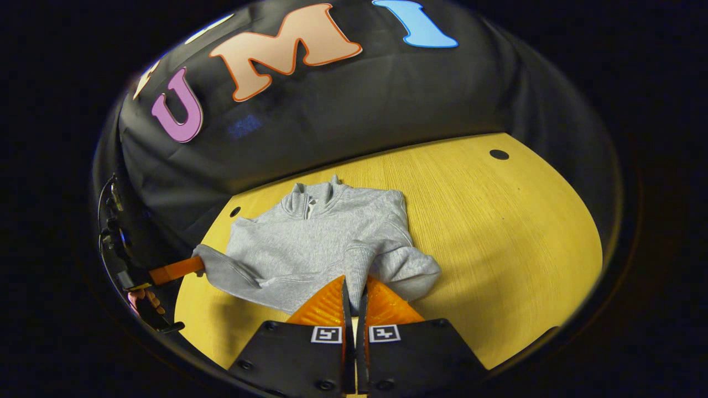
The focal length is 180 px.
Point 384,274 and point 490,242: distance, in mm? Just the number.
176

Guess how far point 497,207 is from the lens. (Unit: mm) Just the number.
229

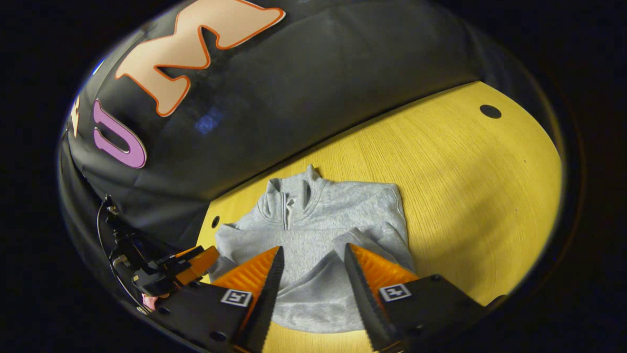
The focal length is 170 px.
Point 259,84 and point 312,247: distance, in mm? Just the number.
367

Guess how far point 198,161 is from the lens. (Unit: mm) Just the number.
429

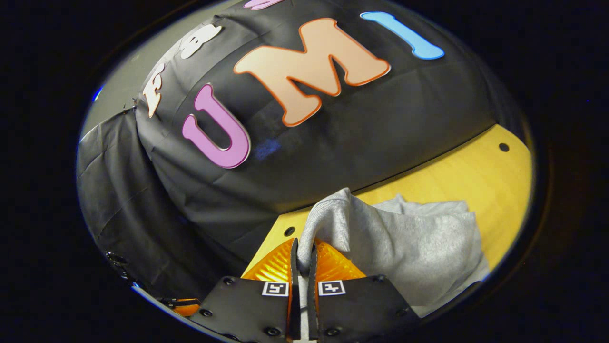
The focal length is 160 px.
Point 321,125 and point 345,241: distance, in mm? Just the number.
371

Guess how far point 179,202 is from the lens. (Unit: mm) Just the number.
523

